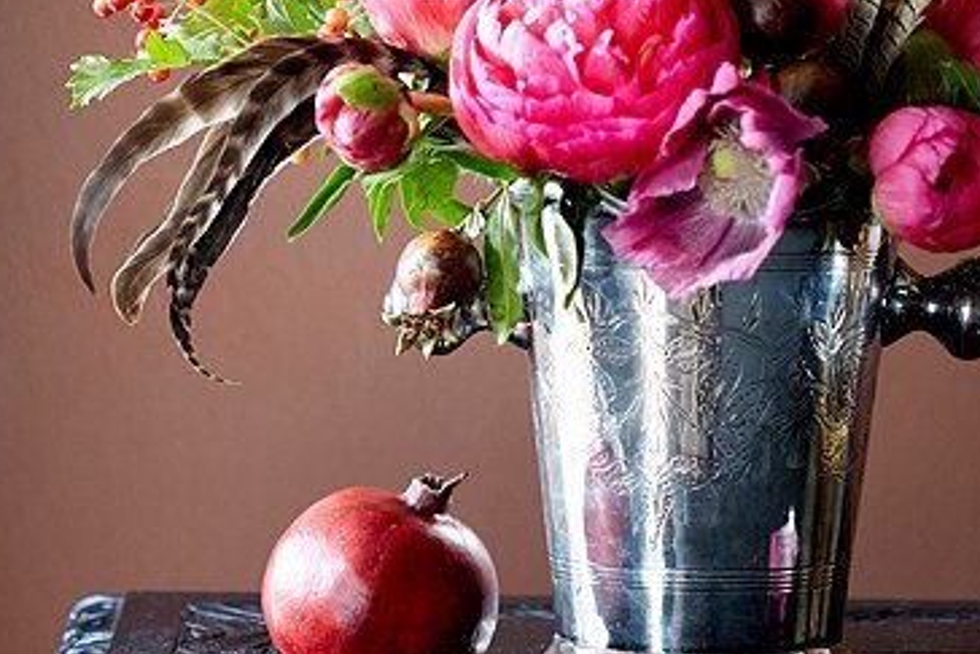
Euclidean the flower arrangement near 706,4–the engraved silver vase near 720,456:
0.19 metres
